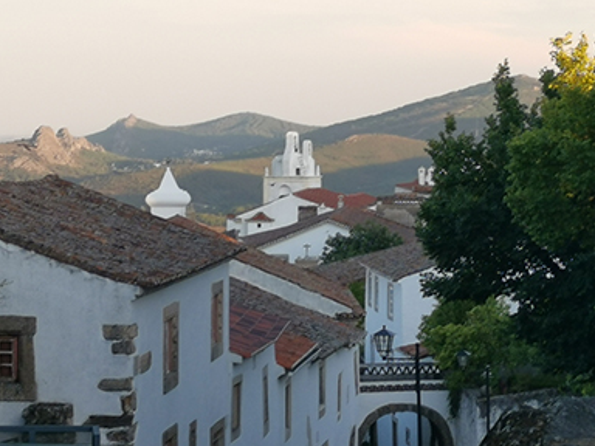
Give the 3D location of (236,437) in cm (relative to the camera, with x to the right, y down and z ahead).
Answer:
(-129, 450, 3203)

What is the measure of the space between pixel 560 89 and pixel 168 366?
8.80m

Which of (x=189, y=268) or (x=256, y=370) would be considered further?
(x=256, y=370)

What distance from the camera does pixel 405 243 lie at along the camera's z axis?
259 ft

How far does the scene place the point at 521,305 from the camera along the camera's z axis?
31.5m

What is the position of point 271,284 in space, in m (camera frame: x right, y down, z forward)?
(-0.80, 1.91, 47.48)

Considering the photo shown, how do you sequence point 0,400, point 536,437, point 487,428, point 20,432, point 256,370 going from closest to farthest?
point 20,432 < point 0,400 < point 536,437 < point 256,370 < point 487,428

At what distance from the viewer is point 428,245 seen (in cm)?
3180

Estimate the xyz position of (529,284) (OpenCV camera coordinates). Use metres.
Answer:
(4.67, 1.23, 30.67)

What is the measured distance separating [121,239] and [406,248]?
151 feet

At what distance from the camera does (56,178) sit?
29.2 meters

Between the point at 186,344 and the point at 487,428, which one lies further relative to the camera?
the point at 487,428

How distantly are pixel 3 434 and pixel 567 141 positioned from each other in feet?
40.7

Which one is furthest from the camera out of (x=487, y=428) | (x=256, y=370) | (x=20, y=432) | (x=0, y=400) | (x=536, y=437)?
(x=487, y=428)

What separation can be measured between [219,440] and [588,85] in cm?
1000

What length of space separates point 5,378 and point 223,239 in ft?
23.1

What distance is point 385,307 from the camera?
67.3m

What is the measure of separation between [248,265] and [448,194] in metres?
15.9

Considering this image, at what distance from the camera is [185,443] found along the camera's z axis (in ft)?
89.5

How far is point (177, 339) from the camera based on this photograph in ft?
88.0

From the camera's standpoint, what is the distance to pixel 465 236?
31251mm

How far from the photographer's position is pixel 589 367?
3056 cm
